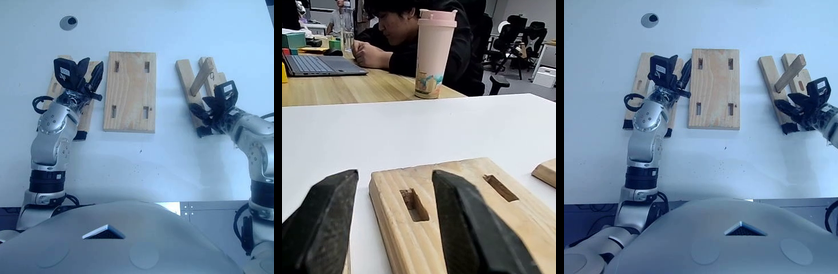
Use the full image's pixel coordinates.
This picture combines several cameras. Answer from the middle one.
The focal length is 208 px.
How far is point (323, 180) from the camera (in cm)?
8.0
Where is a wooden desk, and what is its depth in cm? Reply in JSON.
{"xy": [287, 92], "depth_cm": 46.5}
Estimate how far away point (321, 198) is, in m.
0.068
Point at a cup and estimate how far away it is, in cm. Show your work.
Location: (435, 55)
Edge pixels: (417, 53), (448, 54)
Size in the image = sqrt((448 - 417)^2 + (54 - 53)^2) = 31 px
Physical size: about 7.0 cm
Depth = focal length * physical size / size in the image = 208 * 7.0 / 31 = 47.0 cm
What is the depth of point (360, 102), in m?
0.461
